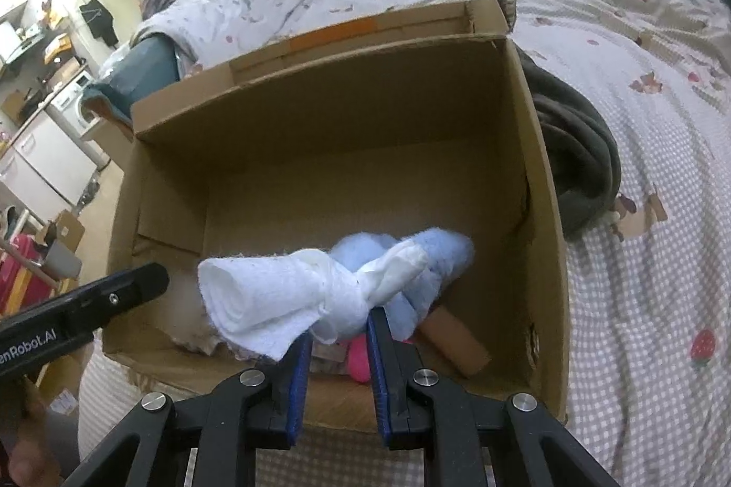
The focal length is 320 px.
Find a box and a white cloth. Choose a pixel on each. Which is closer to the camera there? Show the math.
Box: pixel (397, 133), depth ~ 23.0 cm
White cloth: pixel (260, 304), depth ~ 7.9 cm
Compare the depths: 7.9 < 23.0
Closer: white cloth
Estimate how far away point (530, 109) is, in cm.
11.6
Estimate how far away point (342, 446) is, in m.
0.179
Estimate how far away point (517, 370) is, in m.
0.161
